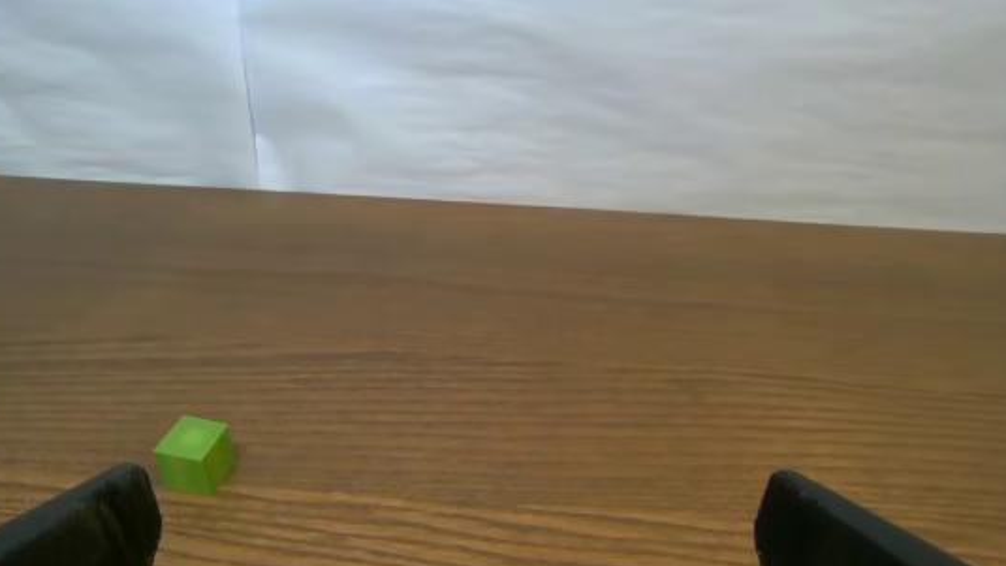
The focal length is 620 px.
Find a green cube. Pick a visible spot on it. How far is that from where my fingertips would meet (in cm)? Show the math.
Where the fingertips would meet: pixel (460, 494), depth ≈ 9.8 cm
Green cube: pixel (196, 454), depth ≈ 29.7 cm
Ahead = object depth − fingertip depth = 29.7 − 9.8 = 19.9 cm
Right of the fingertips ≈ -12.7 cm
Down from the fingertips ≈ 4.0 cm
Total distance = √(ahead² + right² + down²) = √(19.9² + (-12.7)² + 4.0²) = 23.9 cm
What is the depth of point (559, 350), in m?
0.43
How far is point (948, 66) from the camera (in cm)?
53.4
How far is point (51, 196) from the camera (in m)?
0.61
